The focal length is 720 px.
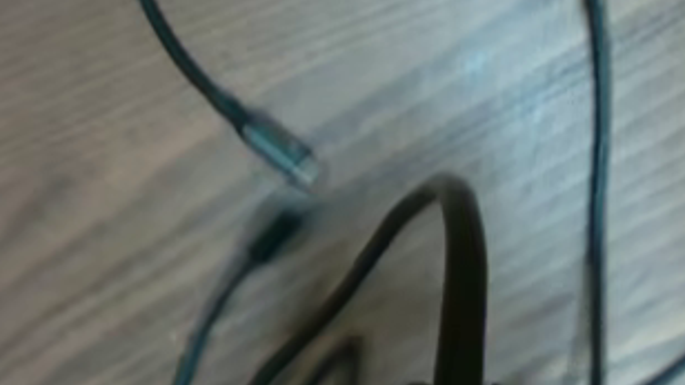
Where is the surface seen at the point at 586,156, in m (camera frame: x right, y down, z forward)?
(0.081, -0.012, 0.230)

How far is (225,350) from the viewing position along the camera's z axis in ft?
0.820

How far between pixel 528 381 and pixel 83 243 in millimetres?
154

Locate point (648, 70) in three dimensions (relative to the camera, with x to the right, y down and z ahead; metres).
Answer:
(0.101, -0.041, 0.226)

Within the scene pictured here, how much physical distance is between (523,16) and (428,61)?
0.035 m

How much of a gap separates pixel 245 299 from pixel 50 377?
0.070m

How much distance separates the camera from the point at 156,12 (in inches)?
9.92

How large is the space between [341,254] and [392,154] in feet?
0.122

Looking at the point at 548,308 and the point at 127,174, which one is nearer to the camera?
the point at 548,308

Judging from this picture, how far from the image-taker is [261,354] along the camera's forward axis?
24.8cm

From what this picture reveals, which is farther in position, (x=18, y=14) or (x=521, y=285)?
(x=18, y=14)

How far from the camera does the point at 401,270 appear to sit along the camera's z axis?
0.240 meters

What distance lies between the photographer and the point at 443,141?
237mm

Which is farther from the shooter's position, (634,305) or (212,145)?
(212,145)

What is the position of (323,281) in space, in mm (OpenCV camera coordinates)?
(-5, 29, 244)

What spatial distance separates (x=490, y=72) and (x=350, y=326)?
3.77 inches

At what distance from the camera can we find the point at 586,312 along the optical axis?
0.756 ft

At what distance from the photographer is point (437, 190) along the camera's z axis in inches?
9.31

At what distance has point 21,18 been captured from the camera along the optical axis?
10.23 inches

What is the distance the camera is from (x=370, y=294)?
0.242 metres

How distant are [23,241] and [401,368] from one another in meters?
0.133
